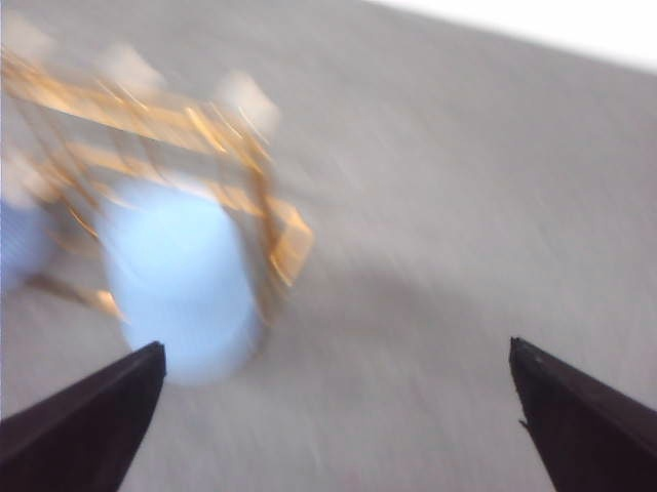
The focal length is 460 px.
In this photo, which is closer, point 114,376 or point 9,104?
point 114,376

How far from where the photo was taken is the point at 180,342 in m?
0.252

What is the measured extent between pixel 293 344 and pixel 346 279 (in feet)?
0.224

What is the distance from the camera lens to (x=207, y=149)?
43.7 cm

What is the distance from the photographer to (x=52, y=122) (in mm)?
447

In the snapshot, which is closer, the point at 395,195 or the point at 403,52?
the point at 395,195

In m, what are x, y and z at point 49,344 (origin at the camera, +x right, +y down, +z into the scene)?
(-0.210, 0.073, 0.340)

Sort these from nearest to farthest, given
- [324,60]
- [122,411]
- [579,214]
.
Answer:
[122,411]
[579,214]
[324,60]

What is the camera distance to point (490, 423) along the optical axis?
1.068ft

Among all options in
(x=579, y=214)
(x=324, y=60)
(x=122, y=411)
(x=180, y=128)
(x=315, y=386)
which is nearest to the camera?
(x=122, y=411)

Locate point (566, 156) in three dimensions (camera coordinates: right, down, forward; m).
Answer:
(0.220, -0.085, 0.450)

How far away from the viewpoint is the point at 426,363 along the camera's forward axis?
1.132 feet

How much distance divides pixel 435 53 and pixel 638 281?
309mm

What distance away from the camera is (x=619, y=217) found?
1.367 feet

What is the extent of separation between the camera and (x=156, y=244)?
21.7cm

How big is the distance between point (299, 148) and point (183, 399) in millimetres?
242

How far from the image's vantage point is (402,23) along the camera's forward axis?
0.542 m

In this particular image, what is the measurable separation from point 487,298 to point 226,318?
0.216 m

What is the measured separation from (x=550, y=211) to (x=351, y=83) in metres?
0.236

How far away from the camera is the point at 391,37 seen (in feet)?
1.732

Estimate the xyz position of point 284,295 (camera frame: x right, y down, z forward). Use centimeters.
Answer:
(-4.2, 4.0, 36.7)

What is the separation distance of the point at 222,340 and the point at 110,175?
0.773ft

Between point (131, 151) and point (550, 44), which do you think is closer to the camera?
point (131, 151)
